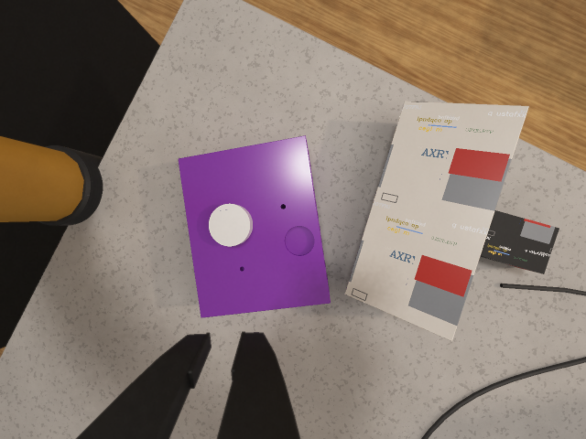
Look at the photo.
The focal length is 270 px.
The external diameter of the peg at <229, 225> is 4 centimeters.
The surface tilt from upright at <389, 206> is 65°.
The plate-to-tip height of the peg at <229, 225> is 1 centimeter.
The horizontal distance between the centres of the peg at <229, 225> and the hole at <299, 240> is 6 centimeters.
